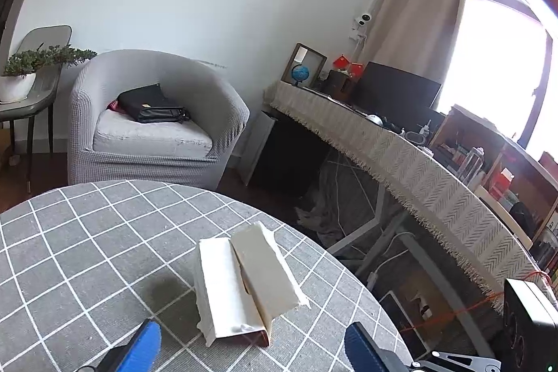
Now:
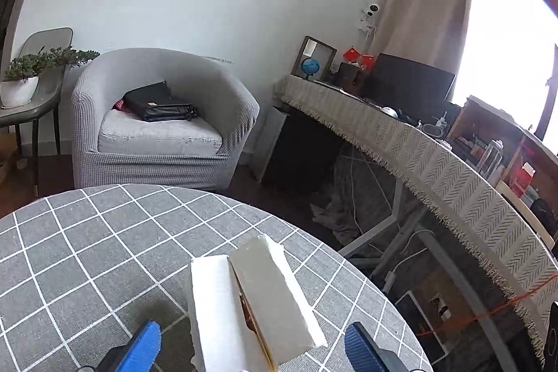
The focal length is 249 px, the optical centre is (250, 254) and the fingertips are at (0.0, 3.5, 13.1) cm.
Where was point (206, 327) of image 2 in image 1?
[213, 292]
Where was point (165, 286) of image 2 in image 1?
[173, 265]
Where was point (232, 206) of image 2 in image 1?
[227, 202]
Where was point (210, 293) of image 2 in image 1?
[216, 266]
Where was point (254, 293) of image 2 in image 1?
[250, 267]
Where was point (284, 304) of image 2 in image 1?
[276, 273]
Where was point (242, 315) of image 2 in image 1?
[241, 283]
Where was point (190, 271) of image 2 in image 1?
[198, 250]
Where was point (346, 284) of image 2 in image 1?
[327, 272]
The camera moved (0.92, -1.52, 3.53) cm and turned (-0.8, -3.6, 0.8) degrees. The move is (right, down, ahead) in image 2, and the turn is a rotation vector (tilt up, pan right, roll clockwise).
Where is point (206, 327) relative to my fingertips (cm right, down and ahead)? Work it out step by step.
Match in image 1: (213, 292)
Lens distortion: too large to triangulate
Estimated depth: about 12.1 cm
Right of the camera: about -2.2 cm
Down from the camera: about 3.7 cm
From the fingertips = (right, down, depth) - fingertips = (-2.2, 3.7, 12.1) - (0.0, 3.5, 13.1) = (-2.2, 0.2, -1.0) cm
Would the fingertips close on that exact spot? maybe
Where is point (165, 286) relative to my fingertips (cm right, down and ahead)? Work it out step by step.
Match in image 1: (173, 265)
Lens distortion: small
Corrected for the turn = (173, 265) rotated by (0.8, 3.6, -0.8) degrees = (190, 262)
Disparity in x = 190 - 165 = 25 px
Pixels from centre = 190 - 250 = -60 px
Depth = (focal length * move right - pixels from centre * move ahead) / disparity = (249 * 0.92 - (-60) * 3.53) / 25 = (229.08 - (-211.8)) / 25 = 440.88 / 25 = 17.6 cm
Right of the camera: about -6.3 cm
Down from the camera: about 2.3 cm
From the fingertips = (right, down, depth) - fingertips = (-6.3, 2.3, 17.6) - (0.0, 3.5, 13.1) = (-6.3, -1.2, 4.5) cm
Would the fingertips close on that exact spot? no
